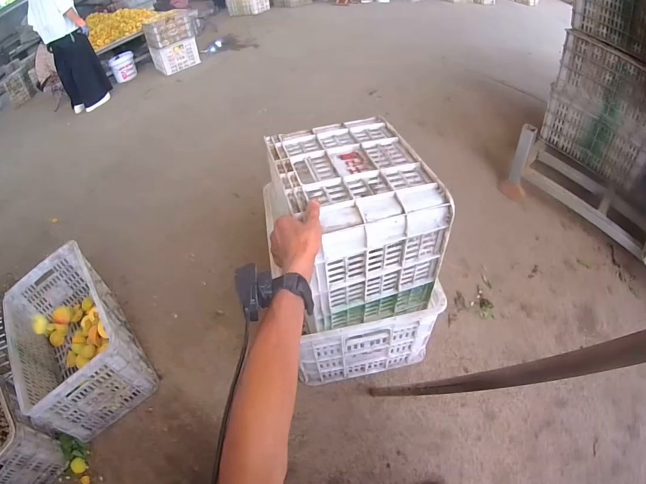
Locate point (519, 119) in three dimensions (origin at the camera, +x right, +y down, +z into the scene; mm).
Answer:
(1149, -747, 1840)

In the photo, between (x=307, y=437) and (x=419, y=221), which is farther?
(x=307, y=437)

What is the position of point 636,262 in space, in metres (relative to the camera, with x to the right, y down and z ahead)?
(1.216, 0.038, 1.025)

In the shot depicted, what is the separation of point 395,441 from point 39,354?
111.4 centimetres

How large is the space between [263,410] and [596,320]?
1.14 meters

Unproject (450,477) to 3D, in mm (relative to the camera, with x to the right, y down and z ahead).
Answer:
(305, 537, 682)

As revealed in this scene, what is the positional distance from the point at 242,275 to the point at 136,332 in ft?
2.76

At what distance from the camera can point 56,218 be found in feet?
4.93

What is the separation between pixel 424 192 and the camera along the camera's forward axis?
605 mm

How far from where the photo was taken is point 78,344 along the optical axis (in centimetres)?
97.7

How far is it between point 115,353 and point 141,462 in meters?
0.33

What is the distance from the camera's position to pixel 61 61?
2172mm

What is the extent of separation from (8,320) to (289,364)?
1017mm

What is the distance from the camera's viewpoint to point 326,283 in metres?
0.62

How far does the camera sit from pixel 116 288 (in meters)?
1.17

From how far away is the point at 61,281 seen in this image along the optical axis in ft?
3.33

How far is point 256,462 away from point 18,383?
2.723 ft

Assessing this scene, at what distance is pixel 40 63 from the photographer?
7.856 ft

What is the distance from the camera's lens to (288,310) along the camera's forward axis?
1.332ft
